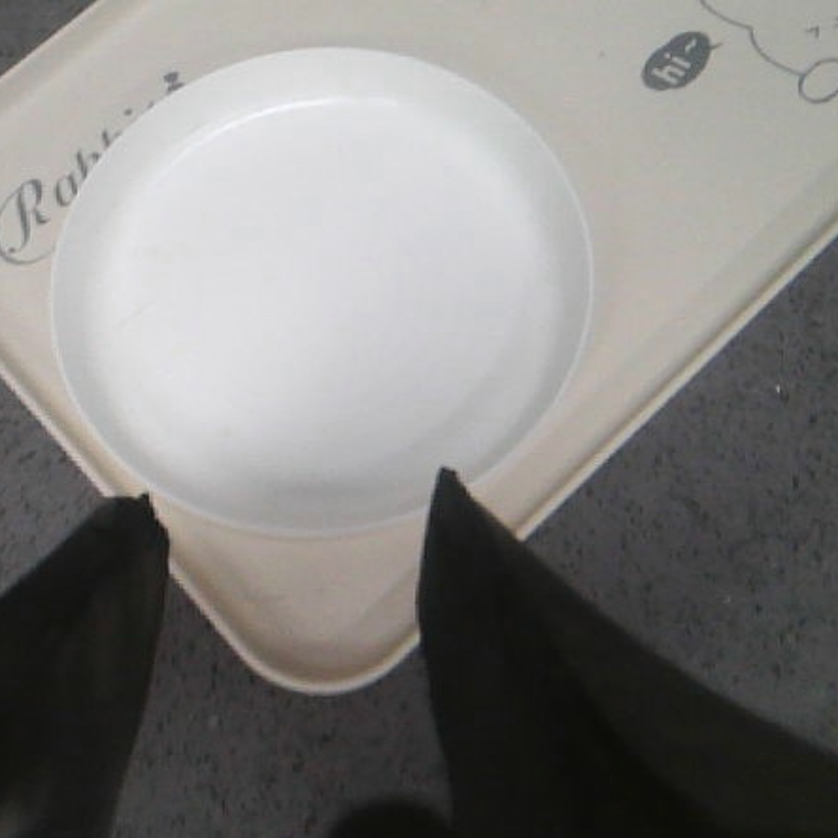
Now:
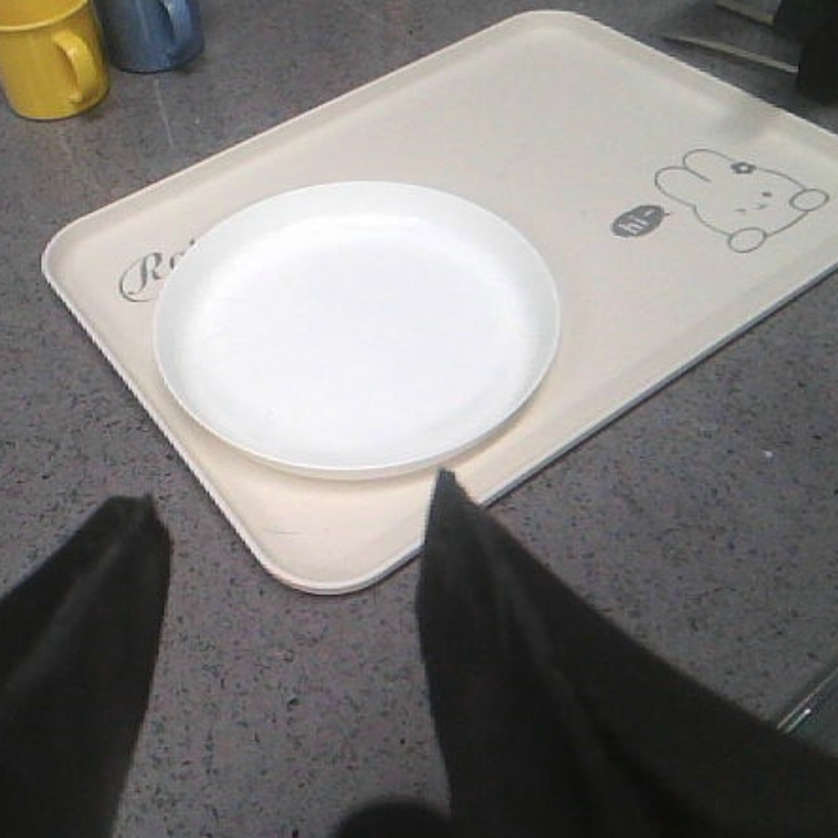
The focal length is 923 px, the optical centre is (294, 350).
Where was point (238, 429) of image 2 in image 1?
[190, 460]
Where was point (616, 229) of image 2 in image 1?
[648, 78]
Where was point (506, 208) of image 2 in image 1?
[496, 54]
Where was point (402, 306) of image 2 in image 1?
[377, 240]
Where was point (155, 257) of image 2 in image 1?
[34, 187]
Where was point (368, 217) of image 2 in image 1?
[315, 98]
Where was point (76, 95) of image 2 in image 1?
out of view
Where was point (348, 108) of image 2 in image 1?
out of view
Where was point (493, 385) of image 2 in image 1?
[508, 359]
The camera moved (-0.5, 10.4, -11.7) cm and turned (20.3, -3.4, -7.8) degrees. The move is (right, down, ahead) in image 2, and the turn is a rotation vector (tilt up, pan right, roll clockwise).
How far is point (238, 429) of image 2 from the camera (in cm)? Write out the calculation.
Same point in image 1: (190, 460)
Lens distortion: small
Corrected for the turn = (190, 460) rotated by (-20.3, 3.4, 7.8) degrees = (198, 806)
Disparity in y = 806 - 429 = 377 px
Pixels from centre = 806 - 350 = 456 px
Depth = (focal length * move down - pixels from centre * move ahead) / disparity = (923 * 10.4 - 456 * (-11.7)) / 377 = (9599.2 - (-5335.2)) / 377 = 14934.4 / 377 = 39.6 cm
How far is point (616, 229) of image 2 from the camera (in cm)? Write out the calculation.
Same point in image 1: (648, 78)
Lens distortion: small
Corrected for the turn = (648, 78) rotated by (-20.3, 3.4, 7.8) degrees = (712, 463)
Disparity in y = 463 - 229 = 234 px
Pixels from centre = 463 - 350 = 113 px
Depth = (focal length * move down - pixels from centre * move ahead) / disparity = (923 * 10.4 - 113 * (-11.7)) / 234 = (9599.2 - (-1322.1)) / 234 = 10921.3 / 234 = 46.7 cm
